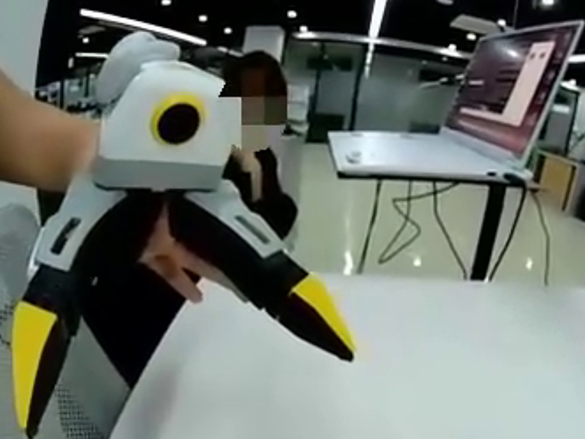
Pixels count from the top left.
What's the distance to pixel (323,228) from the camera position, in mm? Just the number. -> 3124
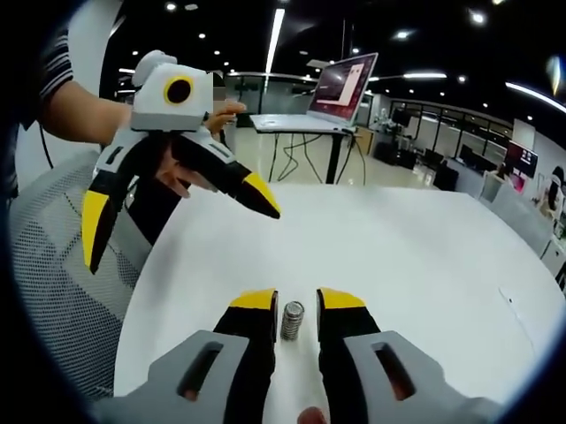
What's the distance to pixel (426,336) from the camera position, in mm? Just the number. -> 132
